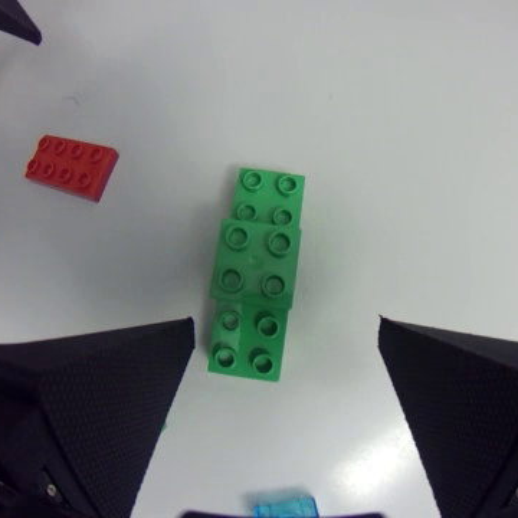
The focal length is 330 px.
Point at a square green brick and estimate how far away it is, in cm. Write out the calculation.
Location: (253, 279)
Opposite edges: (250, 303), (260, 223)
Size in pixels = √((260 − 250)² + (303 − 223)²) = 81 px
Actual size ≈ 3.1 cm
Depth = focal length × actual size / size in pixels = 330 × 3.1 / 81 = 12.6 cm
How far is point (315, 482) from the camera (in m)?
0.14
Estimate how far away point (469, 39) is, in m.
0.22
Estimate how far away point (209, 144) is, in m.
0.17
